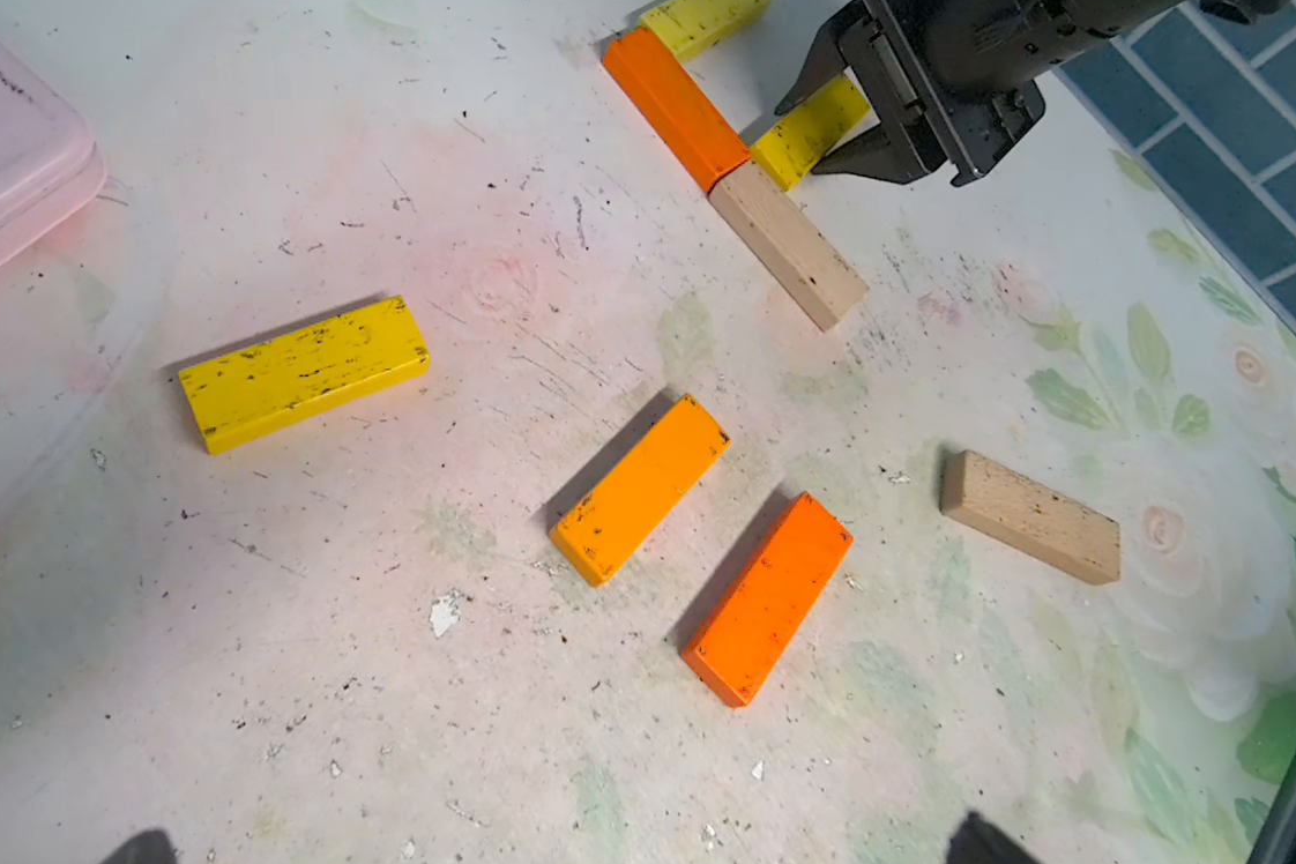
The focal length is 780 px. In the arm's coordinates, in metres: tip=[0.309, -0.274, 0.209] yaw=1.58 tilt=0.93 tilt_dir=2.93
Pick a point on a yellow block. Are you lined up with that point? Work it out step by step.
Yellow block: at (258, 389)
Going straight down, the gripper lands at: (398, 797)
Gap right in the image ≈ -0.064 m
Gap up in the image ≈ 0.129 m
Image right, in the arm's axes = (cos(yaw), sin(yaw)) = (cos(1.58), sin(1.58)) = (-0.009, 1.000)
Image up, in the arm's axes = (-sin(yaw), cos(yaw)) = (-1.000, -0.009)
Move = gap right * image right + gap up * image up = -0.064 * (-0.009, 1.000) + 0.129 * (-1.000, -0.009) = (-0.128, -0.065) m
Goal = tip + move = (0.309, -0.274) + (-0.128, -0.065) = (0.181, -0.339) m
Distance to move = sqrt((-0.128)^2 + (-0.065)^2) = 0.144 m
Lined up (within 0.02 m)? 0.144 >= 0.02, so no
